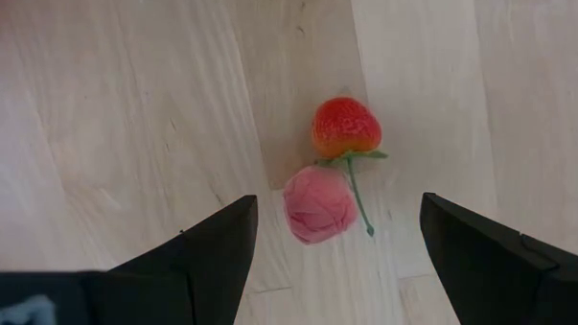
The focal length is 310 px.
(1) how far do the fingers have to go forward to get to the thin green stem
Solution: Close to 2.3 cm.
(2) How far does the TCP still need to travel forward to reach the level of the small pink round fruit?
Solution: Roughly 0.7 cm ahead of the tips.
(3) How far are the pincers' tips from the red strawberry?
Solution: Around 2.8 cm to the red strawberry.
(4) How far do you have to raise or lower the gripper, in its own frame, to point straight at the thin green stem?
Solution: Moving 0.8 cm up aligns it.
(5) To line the hand up with the small pink round fruit, how far left or right, and how far up or down?
Solution: It needs 0.7 cm to the left and 0.1 cm up.
